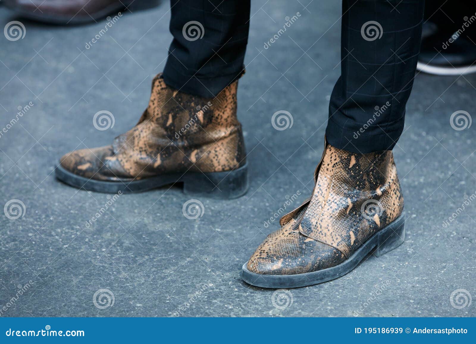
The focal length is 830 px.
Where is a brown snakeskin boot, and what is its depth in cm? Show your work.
Pixel: (170, 149)
Endpoints: (57, 173), (241, 133)
Size in pixels = √((241 - 57)² + (173 - 133)²) = 188 px
Actual size ≈ 26.7 cm
Distance = focal length × actual size / size in pixels = 830 × 26.7 / 188 = 117.9 cm
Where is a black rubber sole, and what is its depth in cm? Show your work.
Pixel: (189, 180)
Endpoints: (56, 176), (247, 183)
Size in pixels = √((247 - 56)² + (183 - 176)²) = 191 px
Actual size ≈ 27.6 cm
Distance = focal length × actual size / size in pixels = 830 × 27.6 / 191 = 119.9 cm
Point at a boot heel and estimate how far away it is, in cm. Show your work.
Pixel: (217, 183)
Endpoints: (183, 186), (247, 182)
Size in pixels = √((247 - 183)² + (186 - 182)²) = 64 px
Actual size ≈ 9.2 cm
Distance = focal length × actual size / size in pixels = 830 × 9.2 / 64 = 119.3 cm
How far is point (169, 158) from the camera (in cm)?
117.5
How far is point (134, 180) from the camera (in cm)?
119.5
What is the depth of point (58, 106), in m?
1.439
